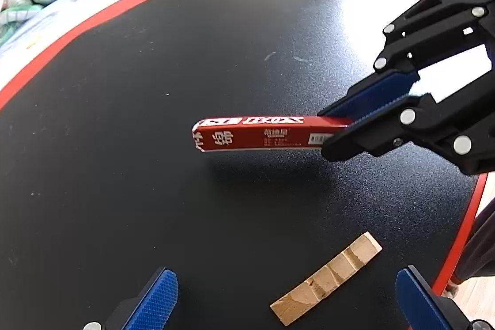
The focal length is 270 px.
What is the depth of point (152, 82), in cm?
18.0
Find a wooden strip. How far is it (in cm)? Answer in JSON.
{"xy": [326, 279], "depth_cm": 11.6}
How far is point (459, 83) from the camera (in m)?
0.20
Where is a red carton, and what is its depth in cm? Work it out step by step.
Position in the image: (228, 133)
Opposite edges: (192, 135), (341, 130)
Apparent size = √((341 − 192)² + (135 − 130)²) = 149 px
Real size ≈ 7.1 cm
Depth = focal length × real size / apparent size = 270 × 7.1 / 149 = 12.9 cm
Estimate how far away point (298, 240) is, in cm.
12.9
